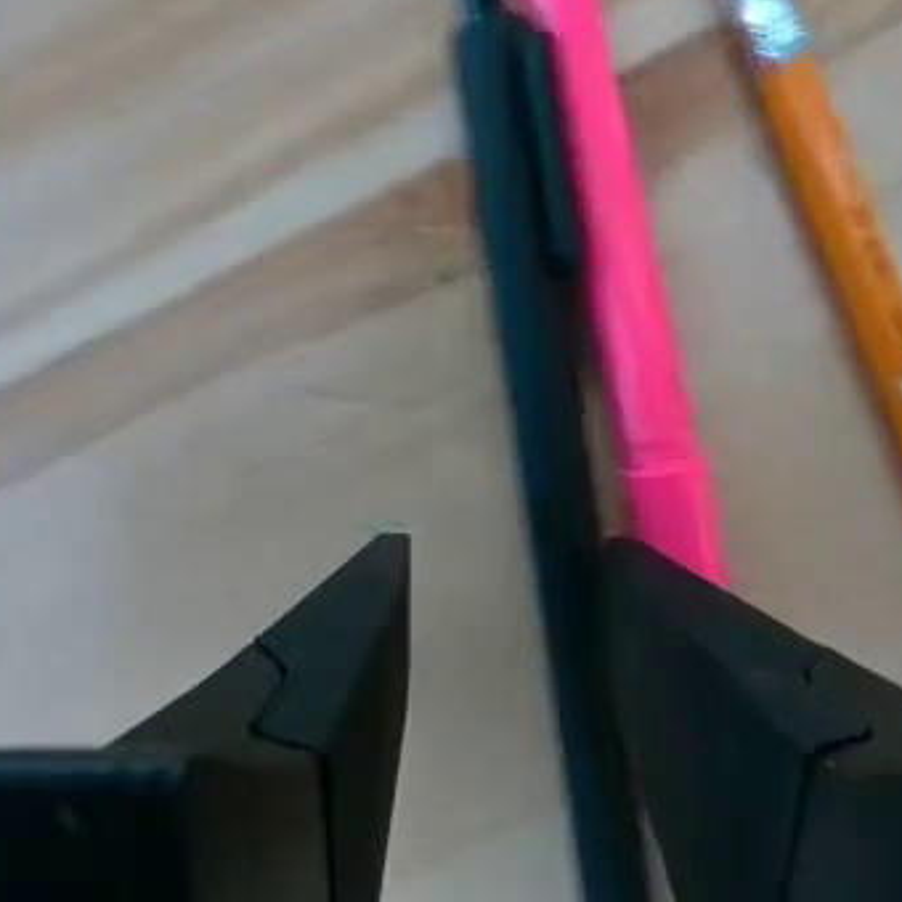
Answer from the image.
1. To drag a cursor across this photo from the orange pencil seen at <823, 176> to the black pen seen at <505, 91>, which way would you move the mouse, left or right?
a. left b. right
a
2. If the orange pencil seen at <823, 176> were pushed directly away from the centre of the photo, which way would it move in the image, right or left?
a. right b. left
a
